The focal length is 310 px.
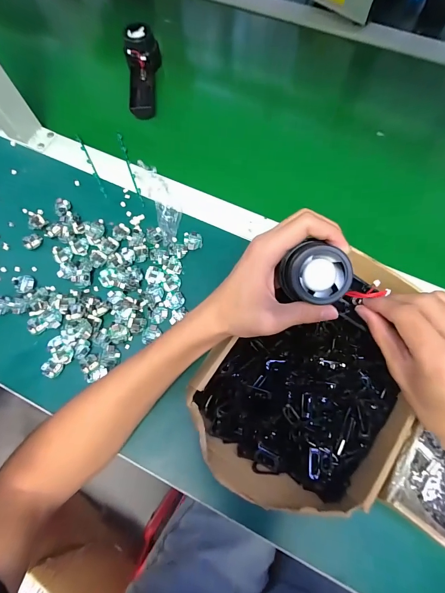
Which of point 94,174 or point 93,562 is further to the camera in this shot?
point 93,562

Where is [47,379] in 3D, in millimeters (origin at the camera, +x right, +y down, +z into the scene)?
(-205, 97, 360)

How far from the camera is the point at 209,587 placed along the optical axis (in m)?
0.388

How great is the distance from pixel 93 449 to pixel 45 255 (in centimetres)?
26.0

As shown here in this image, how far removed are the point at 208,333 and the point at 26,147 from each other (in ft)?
1.464

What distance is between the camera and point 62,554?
72.7 cm

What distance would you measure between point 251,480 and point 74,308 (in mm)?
278

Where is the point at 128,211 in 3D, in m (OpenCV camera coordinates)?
(-0.132, -0.119, 0.434)

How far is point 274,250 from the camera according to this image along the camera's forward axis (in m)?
0.244

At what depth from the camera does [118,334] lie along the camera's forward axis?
367 millimetres

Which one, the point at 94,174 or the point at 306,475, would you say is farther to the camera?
the point at 94,174

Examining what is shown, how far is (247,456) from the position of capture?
31.3 centimetres

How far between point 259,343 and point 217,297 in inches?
3.66

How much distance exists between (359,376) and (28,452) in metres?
0.338

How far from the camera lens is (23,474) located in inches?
10.87

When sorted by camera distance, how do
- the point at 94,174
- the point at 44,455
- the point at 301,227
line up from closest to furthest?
the point at 301,227
the point at 44,455
the point at 94,174

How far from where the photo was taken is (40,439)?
0.289 m

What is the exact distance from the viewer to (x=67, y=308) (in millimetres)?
379

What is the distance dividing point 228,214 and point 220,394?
0.242m

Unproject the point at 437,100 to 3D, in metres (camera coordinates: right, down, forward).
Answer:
(1.102, -1.007, 1.586)

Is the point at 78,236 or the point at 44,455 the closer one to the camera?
the point at 44,455

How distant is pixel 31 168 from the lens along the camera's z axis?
47.0cm

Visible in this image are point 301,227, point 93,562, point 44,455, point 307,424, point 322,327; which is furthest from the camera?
point 93,562
